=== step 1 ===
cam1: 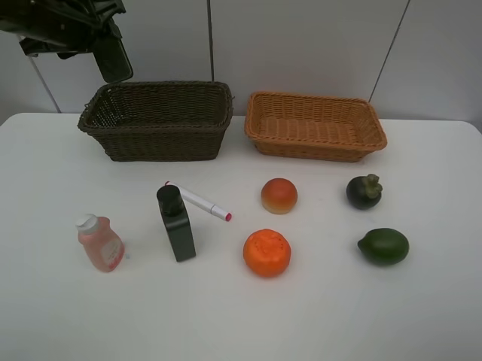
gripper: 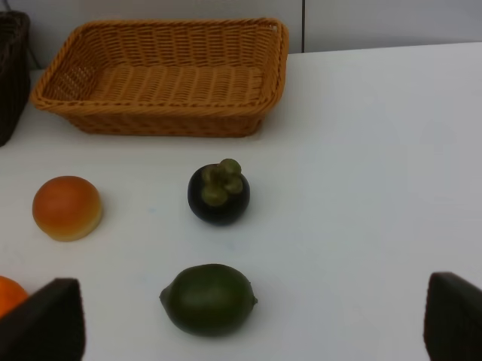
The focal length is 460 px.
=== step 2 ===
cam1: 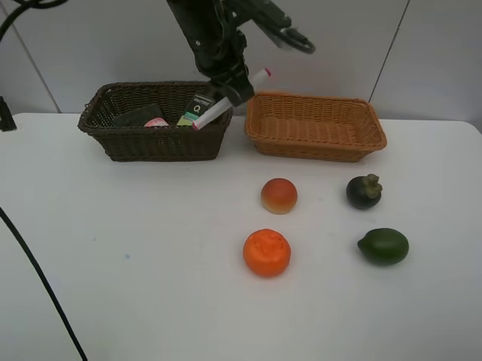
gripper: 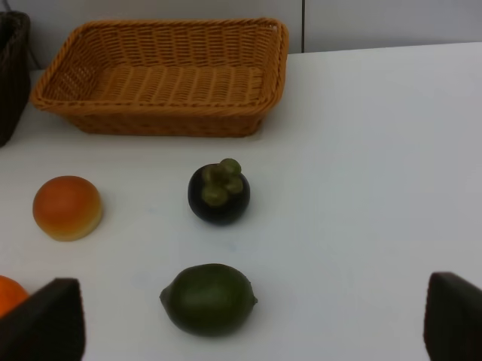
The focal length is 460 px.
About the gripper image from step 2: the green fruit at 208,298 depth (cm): 36.1
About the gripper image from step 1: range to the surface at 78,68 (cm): 62.6
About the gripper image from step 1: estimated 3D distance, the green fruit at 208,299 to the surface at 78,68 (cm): 41.1
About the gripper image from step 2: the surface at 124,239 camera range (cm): 46.9
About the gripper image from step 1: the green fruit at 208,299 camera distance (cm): 36.1
